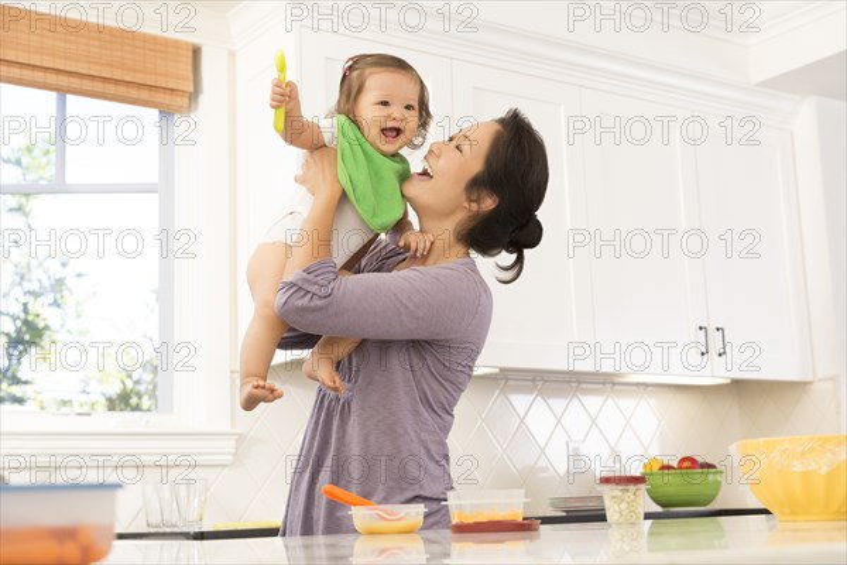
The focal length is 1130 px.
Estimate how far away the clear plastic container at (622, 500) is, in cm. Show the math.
Opposite edges: (622, 475), (622, 525)
True span parallel to the image plane ≈ 7.1 cm
Span in the image = 525 - 475 = 50 px
Distance = focal length × true span / span in the image = 1130 × 7.1 / 50 = 160.5 cm
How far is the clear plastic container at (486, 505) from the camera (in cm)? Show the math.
Opposite edges: (447, 505), (526, 501)
True span parallel to the image plane ≈ 10.0 cm
Span in the image = √((526 - 447)² + (505 - 501)²) = 79 px
Distance = focal length × true span / span in the image = 1130 × 10.0 / 79 = 143.0 cm
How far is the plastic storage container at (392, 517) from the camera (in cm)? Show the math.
Opposite edges: (351, 521), (424, 518)
True span parallel to the image plane ≈ 9.1 cm
Span in the image = √((424 - 351)² + (521 - 518)²) = 73 px
Distance = focal length × true span / span in the image = 1130 × 9.1 / 73 = 140.9 cm
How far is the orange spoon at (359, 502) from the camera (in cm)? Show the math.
Opposite edges: (321, 488), (397, 517)
True span parallel to the image plane ≈ 10.6 cm
Span in the image = √((397 - 321)² + (517 - 488)²) = 81 px
Distance = focal length × true span / span in the image = 1130 × 10.6 / 81 = 147.9 cm
